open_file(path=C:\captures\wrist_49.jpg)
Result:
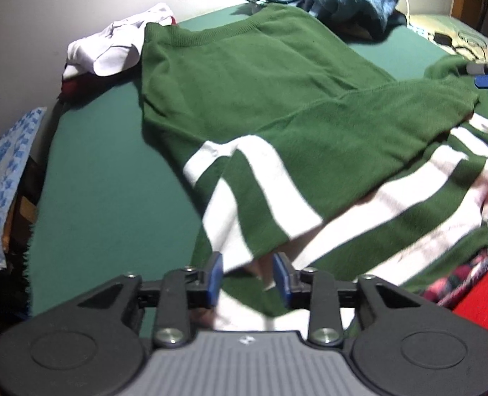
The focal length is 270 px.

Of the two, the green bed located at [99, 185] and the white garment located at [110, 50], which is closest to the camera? green bed
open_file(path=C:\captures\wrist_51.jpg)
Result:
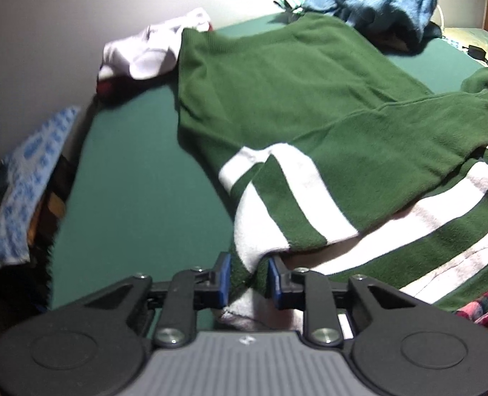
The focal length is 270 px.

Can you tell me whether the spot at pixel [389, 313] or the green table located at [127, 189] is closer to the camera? spot at pixel [389, 313]
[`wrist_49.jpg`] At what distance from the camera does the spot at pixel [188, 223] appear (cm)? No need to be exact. 25
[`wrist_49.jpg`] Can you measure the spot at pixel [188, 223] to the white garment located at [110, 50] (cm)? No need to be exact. 41
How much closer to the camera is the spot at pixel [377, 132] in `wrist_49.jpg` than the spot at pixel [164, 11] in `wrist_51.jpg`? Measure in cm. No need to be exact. 32
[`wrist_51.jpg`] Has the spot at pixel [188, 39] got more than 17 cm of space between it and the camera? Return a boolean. True
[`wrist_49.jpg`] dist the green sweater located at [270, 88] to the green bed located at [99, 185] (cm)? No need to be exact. 26
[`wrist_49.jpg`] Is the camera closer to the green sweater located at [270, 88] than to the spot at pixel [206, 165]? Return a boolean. False
